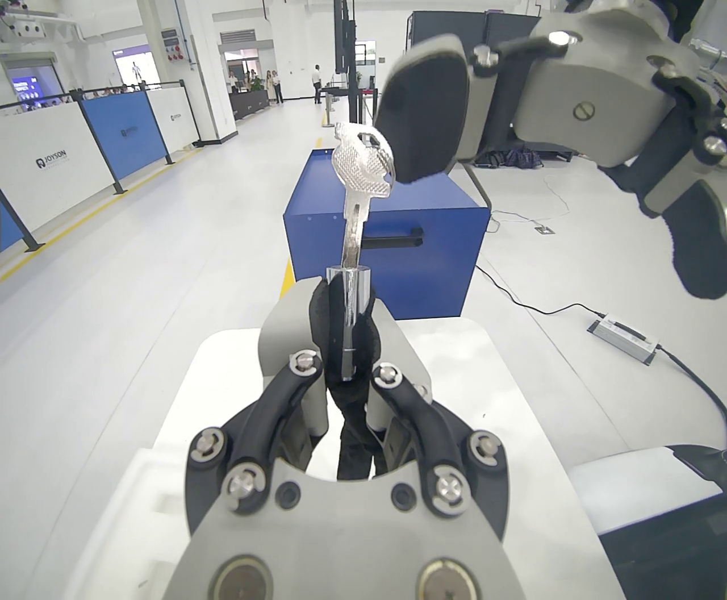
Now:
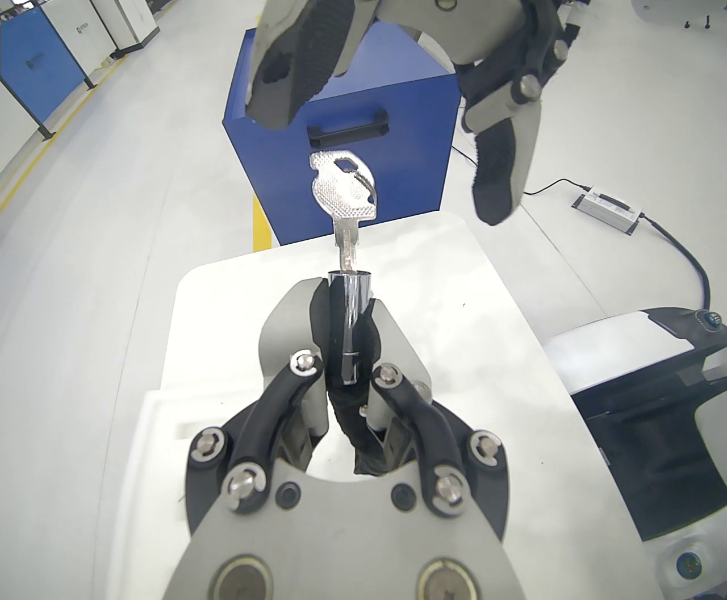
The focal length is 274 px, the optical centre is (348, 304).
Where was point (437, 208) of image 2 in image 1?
[458, 314]
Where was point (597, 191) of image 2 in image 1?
[612, 319]
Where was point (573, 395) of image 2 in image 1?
[600, 536]
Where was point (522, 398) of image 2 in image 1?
[545, 533]
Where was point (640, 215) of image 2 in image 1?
[657, 346]
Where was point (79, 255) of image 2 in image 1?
[111, 297]
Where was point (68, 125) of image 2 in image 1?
[140, 188]
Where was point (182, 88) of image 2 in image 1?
[246, 181]
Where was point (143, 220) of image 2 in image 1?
[181, 278]
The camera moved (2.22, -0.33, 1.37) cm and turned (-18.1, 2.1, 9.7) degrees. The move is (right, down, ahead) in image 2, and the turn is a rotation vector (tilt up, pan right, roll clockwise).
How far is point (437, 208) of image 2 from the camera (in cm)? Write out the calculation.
Match in image 1: (458, 314)
Lens distortion: small
With the camera's turn undone = (458, 314) rotated by (18.1, -2.1, -9.7) degrees = (444, 207)
Shift in x = 444 − 437 = 7 px, too small to triangulate
Depth by eye ≈ 66.0 cm
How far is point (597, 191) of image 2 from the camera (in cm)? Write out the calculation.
Match in image 1: (612, 319)
Lens distortion: too large to triangulate
Depth by eye ≈ 128.5 cm
